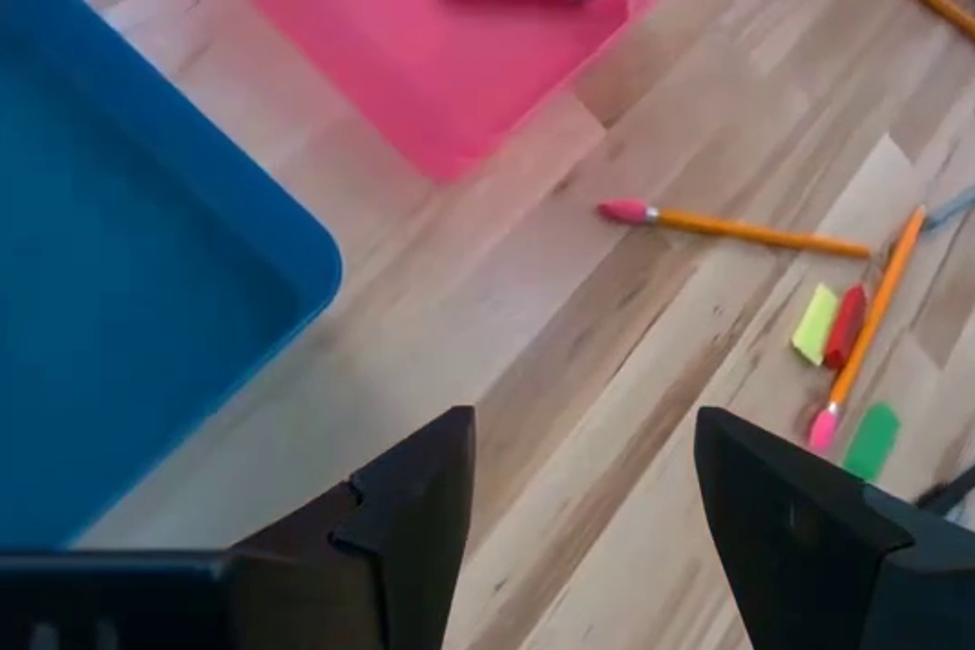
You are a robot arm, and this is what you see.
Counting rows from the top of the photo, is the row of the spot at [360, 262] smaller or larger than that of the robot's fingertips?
smaller
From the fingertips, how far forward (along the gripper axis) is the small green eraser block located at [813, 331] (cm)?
23.2 centimeters
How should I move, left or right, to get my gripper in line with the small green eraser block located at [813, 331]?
right
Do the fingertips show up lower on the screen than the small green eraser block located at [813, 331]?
yes
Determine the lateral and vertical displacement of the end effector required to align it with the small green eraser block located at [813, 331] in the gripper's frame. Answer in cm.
14.9 centimeters to the right; 6.2 centimeters down
